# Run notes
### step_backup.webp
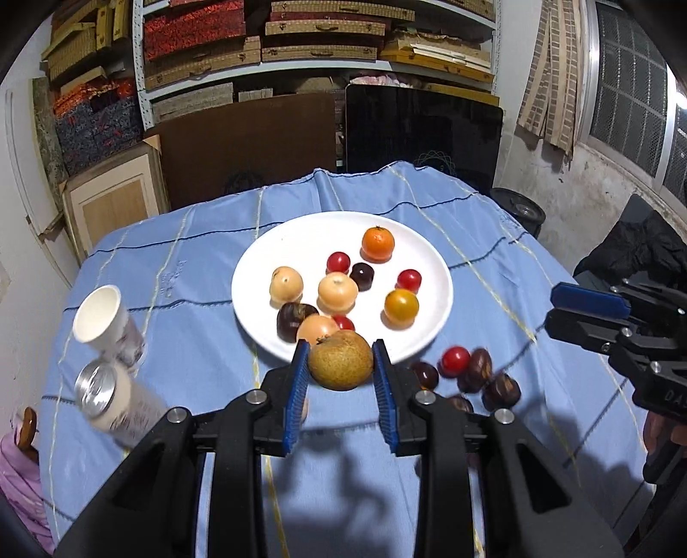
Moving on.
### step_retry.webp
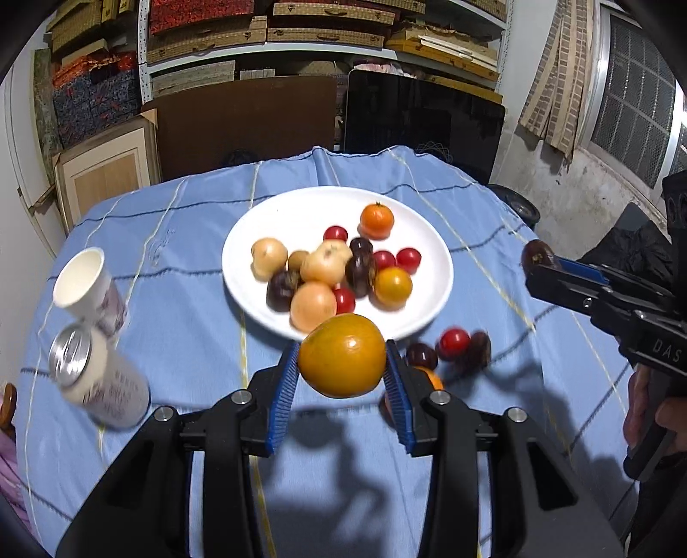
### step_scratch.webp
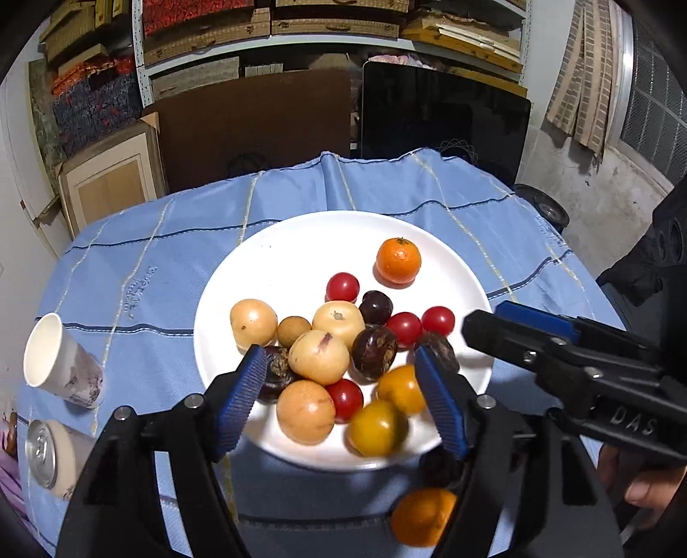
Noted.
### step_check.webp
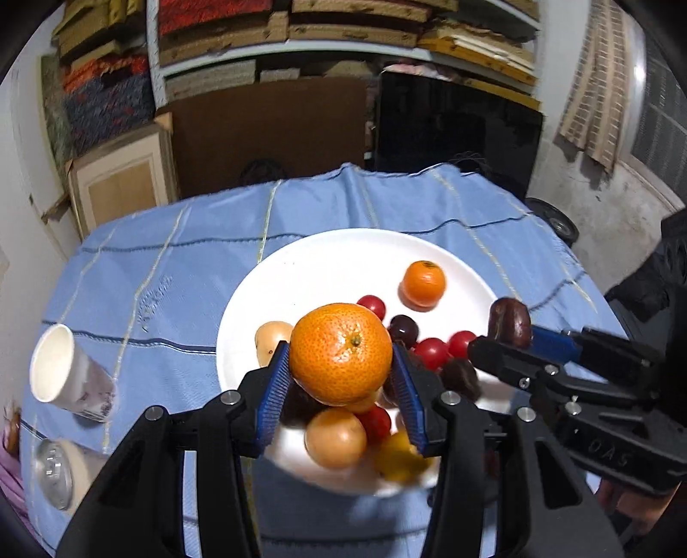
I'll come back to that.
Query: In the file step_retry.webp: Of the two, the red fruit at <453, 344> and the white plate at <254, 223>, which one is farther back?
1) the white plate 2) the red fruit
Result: 1)
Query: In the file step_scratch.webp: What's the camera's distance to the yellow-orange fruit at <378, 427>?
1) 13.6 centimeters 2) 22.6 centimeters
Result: 1)
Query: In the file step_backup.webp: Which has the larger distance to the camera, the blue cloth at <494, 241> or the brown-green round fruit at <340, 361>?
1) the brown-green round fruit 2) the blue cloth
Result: 2)
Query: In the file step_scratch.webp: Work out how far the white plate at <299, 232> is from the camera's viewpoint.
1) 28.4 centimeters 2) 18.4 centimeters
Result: 1)
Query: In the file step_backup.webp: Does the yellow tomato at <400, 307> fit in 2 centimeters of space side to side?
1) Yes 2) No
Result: 2)
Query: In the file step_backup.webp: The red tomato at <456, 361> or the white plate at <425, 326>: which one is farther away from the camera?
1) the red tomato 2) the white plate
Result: 2)
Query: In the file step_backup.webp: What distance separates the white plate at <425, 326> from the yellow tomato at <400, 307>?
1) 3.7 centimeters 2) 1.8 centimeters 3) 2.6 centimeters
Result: 1)
